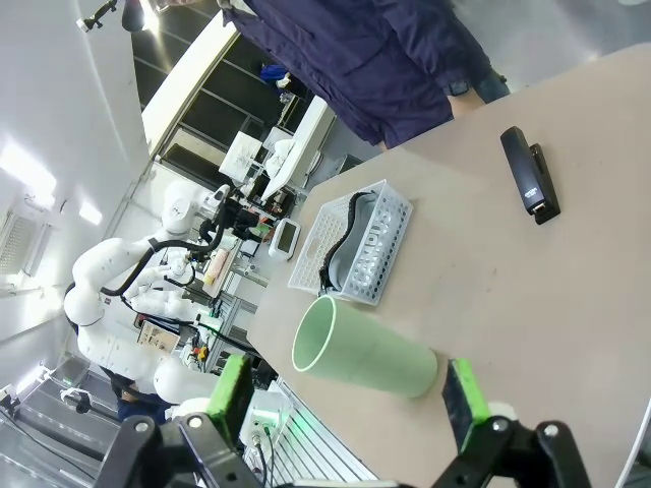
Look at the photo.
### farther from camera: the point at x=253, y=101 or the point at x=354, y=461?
The point at x=253, y=101.

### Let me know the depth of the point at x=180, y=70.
About 5.230 m.

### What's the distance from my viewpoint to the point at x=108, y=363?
About 0.878 m.

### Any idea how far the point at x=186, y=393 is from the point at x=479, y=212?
About 0.847 m.

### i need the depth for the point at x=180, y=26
About 4.847 m.

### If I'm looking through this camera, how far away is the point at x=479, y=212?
About 0.473 m.

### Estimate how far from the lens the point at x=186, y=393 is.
About 0.897 m.

